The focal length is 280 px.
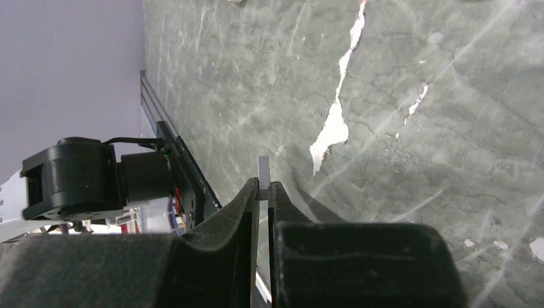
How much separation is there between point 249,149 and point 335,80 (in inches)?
3.71

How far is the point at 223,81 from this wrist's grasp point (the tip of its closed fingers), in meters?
0.113

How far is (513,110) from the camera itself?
2.79 inches

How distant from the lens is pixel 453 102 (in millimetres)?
83

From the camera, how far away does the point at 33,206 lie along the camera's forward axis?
0.906 feet

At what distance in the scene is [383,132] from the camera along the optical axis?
10.4 cm

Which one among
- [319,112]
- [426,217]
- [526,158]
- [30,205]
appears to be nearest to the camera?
[526,158]

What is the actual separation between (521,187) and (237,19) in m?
0.182

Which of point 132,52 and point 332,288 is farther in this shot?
point 132,52

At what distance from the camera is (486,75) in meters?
0.075

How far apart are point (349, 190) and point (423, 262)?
9.2 centimetres

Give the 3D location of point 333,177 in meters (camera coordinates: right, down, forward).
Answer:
(0.026, 0.012, 0.130)

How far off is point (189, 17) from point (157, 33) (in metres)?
0.164

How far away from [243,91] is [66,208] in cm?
22.4

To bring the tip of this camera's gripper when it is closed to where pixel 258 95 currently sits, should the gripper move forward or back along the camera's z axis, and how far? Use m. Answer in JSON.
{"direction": "forward", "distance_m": 0.031}

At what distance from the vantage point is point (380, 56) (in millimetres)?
102

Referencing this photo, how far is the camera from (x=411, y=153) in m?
0.096

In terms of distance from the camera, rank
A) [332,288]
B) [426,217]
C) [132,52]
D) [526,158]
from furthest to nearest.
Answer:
[132,52]
[426,217]
[526,158]
[332,288]

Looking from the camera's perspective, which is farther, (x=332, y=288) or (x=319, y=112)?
(x=319, y=112)

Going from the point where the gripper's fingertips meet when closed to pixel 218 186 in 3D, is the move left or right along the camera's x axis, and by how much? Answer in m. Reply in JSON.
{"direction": "left", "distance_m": 0.049}

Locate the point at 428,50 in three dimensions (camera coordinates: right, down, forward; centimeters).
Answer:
(4.8, -3.2, 8.7)

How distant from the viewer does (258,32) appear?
171 mm

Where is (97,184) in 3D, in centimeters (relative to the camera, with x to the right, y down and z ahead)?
(-18.9, 3.3, 29.0)

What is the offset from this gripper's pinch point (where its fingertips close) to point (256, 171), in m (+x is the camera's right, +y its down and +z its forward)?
(-0.008, -0.006, 0.044)

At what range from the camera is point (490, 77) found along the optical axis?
0.074 m

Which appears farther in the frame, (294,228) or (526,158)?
(526,158)

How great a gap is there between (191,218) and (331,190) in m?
0.227
